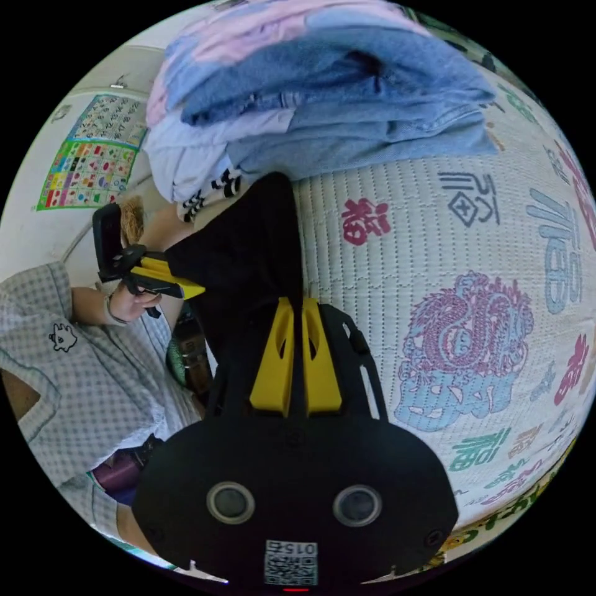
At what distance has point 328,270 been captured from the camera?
0.149m

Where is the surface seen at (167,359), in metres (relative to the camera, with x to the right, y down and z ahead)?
(-0.321, 0.142, 0.340)

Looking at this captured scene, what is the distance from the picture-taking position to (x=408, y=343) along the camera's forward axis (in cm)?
12.5

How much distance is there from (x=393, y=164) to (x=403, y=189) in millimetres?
24

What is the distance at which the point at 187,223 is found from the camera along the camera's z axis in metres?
0.232

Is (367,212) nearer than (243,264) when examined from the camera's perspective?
Yes

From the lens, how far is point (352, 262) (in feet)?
0.454

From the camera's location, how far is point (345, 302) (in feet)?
0.481

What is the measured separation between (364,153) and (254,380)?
0.170 meters

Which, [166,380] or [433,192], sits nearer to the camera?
[433,192]

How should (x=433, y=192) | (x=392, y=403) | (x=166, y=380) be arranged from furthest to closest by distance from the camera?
(x=166, y=380) > (x=392, y=403) > (x=433, y=192)

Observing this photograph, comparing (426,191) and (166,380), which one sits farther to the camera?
(166,380)

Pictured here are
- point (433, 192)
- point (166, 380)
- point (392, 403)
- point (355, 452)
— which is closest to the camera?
point (355, 452)

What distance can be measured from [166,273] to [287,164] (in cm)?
16.6

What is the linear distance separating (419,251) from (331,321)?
9.0cm

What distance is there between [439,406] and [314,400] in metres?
0.151

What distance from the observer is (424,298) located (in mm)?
115

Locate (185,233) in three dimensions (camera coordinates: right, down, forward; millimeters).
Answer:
(-187, -111, 239)

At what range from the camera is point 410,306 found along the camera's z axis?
0.398 ft

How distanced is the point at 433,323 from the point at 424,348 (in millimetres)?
22

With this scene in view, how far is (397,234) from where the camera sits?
0.118 metres

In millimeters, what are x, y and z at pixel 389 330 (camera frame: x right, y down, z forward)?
(74, 24, 132)

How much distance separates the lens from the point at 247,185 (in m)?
0.167
